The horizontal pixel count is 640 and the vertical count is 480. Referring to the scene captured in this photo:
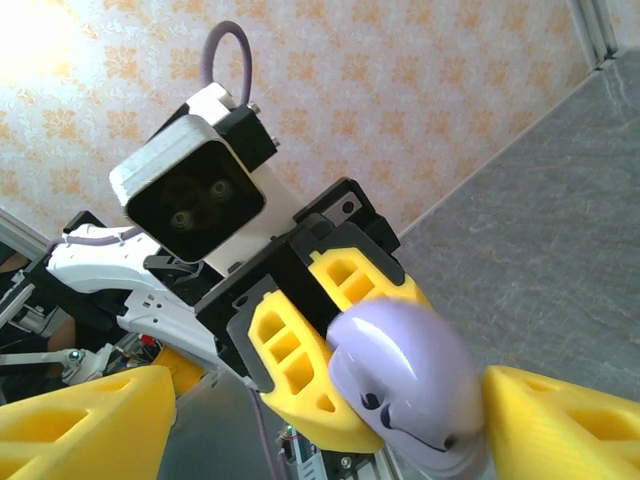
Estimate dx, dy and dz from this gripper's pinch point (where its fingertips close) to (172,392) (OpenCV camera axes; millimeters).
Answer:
(-37, 2, 0)

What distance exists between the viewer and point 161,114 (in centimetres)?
64.3

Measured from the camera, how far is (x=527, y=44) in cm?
73.3

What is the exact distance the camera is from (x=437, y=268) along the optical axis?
636 millimetres

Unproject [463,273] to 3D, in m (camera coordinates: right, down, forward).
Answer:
(0.212, 0.056, 0.595)

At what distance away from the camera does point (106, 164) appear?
656 millimetres

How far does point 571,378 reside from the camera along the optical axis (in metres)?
0.406

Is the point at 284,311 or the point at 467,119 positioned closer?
the point at 284,311

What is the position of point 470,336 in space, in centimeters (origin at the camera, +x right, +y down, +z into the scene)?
(19.4, 13.2, 51.7)

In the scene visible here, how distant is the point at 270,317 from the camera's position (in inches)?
5.79

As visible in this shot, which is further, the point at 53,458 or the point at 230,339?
the point at 230,339

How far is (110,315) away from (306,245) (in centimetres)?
40.3

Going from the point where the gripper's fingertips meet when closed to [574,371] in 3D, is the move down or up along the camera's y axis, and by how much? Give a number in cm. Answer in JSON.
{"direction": "down", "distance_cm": 10.7}

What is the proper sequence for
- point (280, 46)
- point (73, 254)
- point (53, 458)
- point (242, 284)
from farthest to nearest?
point (280, 46) > point (73, 254) > point (242, 284) > point (53, 458)

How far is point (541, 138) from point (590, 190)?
0.575ft

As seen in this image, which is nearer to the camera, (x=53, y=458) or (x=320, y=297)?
(x=53, y=458)

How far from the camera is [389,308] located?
103 millimetres

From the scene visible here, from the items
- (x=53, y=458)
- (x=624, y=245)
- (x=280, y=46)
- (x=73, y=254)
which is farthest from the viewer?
(x=280, y=46)

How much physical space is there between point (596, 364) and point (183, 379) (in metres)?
0.665

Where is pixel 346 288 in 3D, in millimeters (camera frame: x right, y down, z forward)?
(8, 19, 141)

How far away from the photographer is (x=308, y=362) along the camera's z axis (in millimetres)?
132

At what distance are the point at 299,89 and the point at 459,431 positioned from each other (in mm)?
665

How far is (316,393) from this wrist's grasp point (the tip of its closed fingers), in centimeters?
3.1

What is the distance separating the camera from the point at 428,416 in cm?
9.0

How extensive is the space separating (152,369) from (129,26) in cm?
65.6

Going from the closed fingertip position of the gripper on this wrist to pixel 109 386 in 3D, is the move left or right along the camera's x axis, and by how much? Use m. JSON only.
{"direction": "left", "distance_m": 0.044}

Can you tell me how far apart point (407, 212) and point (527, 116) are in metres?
0.312
